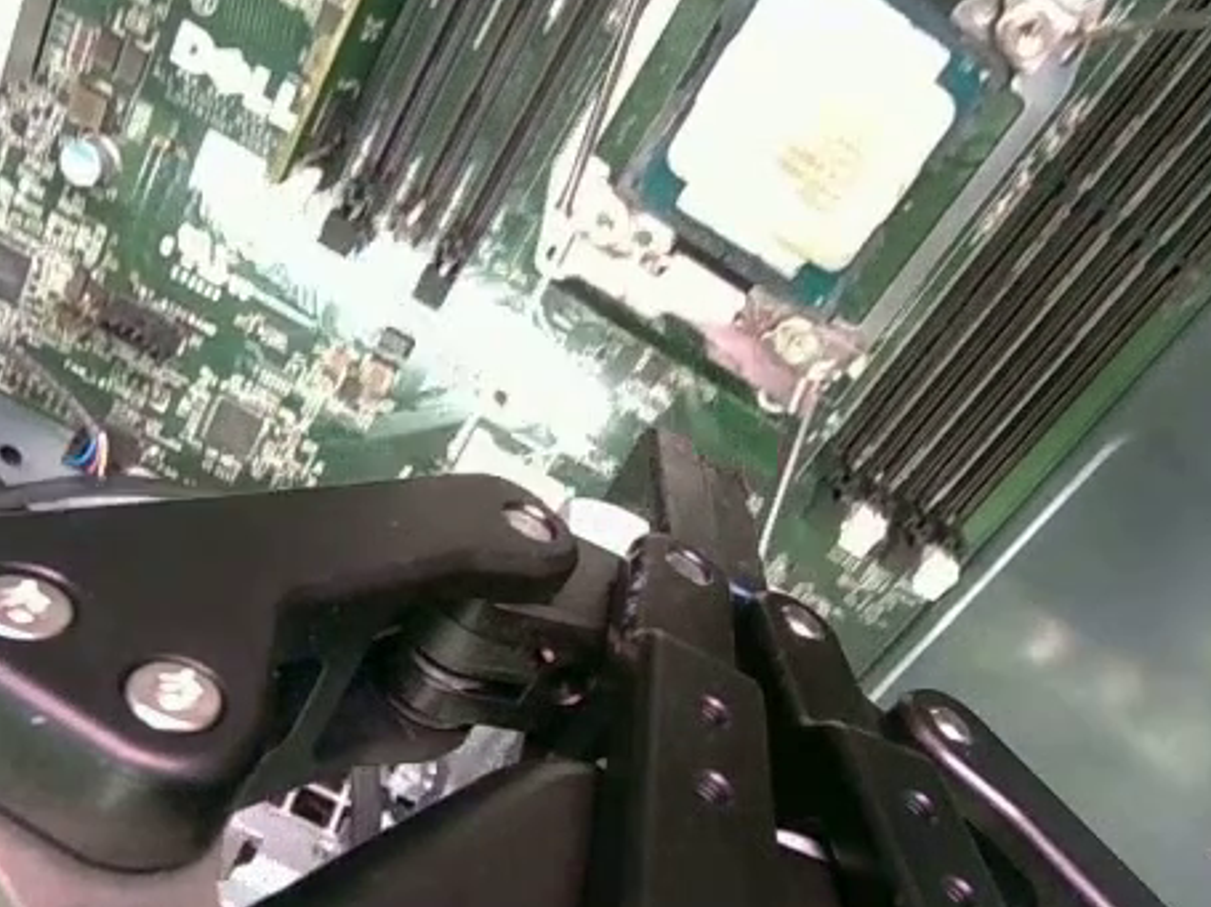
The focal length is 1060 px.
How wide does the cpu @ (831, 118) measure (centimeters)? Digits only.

4.4

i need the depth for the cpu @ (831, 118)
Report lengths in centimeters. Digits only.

19.7

